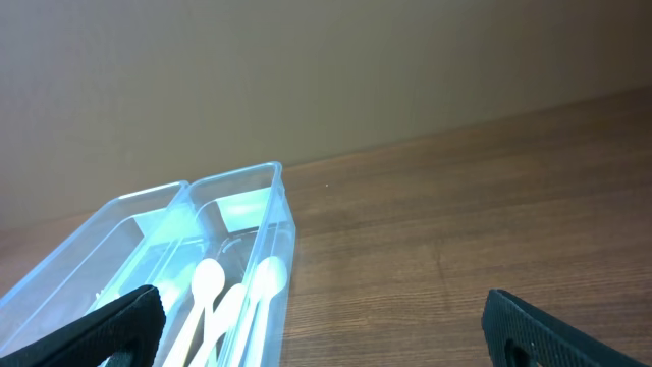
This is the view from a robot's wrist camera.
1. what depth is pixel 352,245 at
around 40 cm
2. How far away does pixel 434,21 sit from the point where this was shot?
around 52 cm
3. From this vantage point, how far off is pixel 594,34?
around 51 cm
